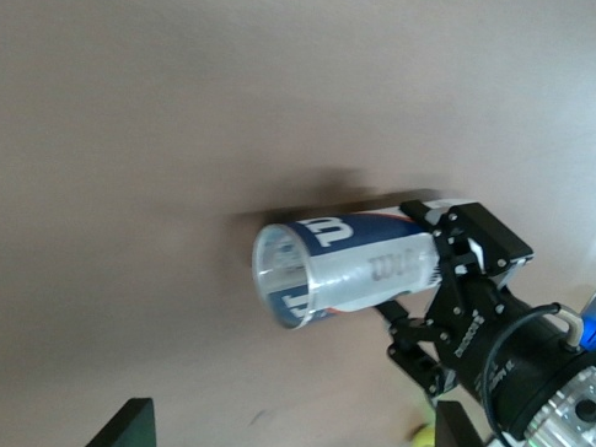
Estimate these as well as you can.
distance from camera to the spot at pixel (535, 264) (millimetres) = 645
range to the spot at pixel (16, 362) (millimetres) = 297
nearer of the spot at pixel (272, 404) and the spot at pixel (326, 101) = spot at pixel (326, 101)
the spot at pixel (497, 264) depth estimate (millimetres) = 321
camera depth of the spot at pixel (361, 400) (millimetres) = 557
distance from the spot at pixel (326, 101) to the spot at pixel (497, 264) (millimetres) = 163
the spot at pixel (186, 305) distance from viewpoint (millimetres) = 348
